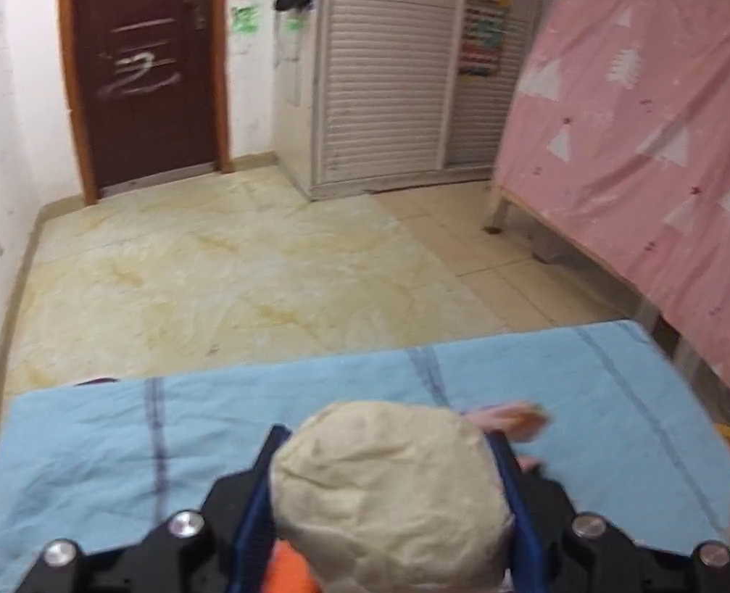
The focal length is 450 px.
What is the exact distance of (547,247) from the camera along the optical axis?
1900mm

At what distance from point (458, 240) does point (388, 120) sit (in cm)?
71.1

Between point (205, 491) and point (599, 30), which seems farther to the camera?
point (599, 30)

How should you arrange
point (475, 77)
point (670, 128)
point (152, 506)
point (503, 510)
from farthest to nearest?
point (475, 77) > point (670, 128) > point (152, 506) > point (503, 510)

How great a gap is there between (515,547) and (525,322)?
159.0cm

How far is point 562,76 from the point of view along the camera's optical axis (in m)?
1.496

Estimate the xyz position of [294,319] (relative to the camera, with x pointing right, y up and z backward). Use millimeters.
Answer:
(-237, -75, -1499)

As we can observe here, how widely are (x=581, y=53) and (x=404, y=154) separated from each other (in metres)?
1.096

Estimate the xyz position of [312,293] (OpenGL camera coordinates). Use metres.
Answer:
(-0.189, 0.013, -1.618)

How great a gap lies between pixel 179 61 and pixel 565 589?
257.9 cm

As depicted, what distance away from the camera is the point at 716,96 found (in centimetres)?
101.3

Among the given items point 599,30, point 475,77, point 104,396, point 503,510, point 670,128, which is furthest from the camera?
point 475,77

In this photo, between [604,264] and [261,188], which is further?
[261,188]

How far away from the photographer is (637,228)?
134.9cm

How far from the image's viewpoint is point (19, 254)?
158.7 cm

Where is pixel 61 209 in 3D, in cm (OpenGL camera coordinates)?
(-172.2, 53.3, -208.8)

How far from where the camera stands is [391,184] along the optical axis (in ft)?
7.710

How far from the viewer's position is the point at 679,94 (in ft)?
3.700

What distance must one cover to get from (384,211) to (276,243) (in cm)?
58.2

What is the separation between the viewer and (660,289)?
50.39 inches

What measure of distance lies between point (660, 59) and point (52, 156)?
281.5 cm

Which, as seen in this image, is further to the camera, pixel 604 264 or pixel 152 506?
pixel 604 264

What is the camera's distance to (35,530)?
19.5cm
